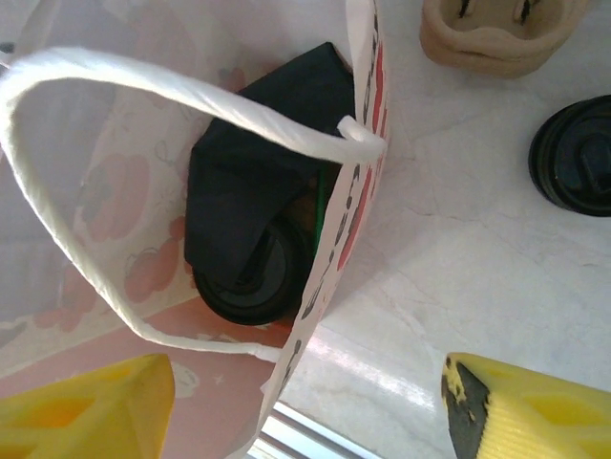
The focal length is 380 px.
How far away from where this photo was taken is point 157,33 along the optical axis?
0.20m

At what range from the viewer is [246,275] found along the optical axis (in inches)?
10.90

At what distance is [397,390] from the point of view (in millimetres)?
364

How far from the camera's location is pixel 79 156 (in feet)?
0.62

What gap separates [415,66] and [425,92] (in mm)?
27

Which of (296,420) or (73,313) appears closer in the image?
(73,313)

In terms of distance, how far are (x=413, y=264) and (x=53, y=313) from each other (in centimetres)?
28.8

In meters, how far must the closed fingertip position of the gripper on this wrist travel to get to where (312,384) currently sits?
0.32

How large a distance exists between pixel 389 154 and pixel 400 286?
0.418 feet

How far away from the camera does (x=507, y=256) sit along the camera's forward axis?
0.34 m

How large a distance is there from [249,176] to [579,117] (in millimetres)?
253

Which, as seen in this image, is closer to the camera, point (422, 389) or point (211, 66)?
point (211, 66)

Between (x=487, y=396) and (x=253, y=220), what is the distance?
0.669ft

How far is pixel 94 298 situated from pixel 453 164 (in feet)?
1.02

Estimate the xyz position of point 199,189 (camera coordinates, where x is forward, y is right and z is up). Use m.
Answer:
(0.269, -0.073, 0.029)

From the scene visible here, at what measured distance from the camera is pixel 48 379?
0.18 m

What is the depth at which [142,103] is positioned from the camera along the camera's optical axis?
21.3 cm

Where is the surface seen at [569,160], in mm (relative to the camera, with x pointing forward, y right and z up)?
(296, 214, 56)

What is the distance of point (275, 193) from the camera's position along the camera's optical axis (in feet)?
0.85

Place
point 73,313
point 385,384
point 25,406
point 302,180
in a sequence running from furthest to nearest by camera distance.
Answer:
point 385,384, point 302,180, point 73,313, point 25,406

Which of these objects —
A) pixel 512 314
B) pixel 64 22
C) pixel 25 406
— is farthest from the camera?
pixel 512 314

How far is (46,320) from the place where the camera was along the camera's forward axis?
19.4cm

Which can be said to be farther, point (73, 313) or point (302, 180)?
point (302, 180)

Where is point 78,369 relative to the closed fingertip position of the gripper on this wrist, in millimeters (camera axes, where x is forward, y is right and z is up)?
(102, -118, -37)

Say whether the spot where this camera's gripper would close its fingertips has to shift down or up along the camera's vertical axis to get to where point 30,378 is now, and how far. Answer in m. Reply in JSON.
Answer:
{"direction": "down", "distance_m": 0.036}

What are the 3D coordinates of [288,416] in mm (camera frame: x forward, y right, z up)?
(392, -13, -195)

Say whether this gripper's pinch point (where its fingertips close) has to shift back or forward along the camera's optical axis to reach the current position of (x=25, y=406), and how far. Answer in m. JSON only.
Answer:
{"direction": "back", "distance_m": 0.026}
